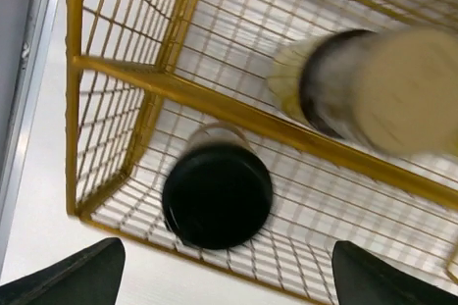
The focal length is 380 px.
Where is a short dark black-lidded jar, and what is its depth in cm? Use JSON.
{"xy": [217, 197], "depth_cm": 13.3}
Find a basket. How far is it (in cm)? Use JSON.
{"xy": [173, 40], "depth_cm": 23.2}
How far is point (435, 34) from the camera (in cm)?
7.8
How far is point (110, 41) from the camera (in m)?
0.256
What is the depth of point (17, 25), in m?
0.283
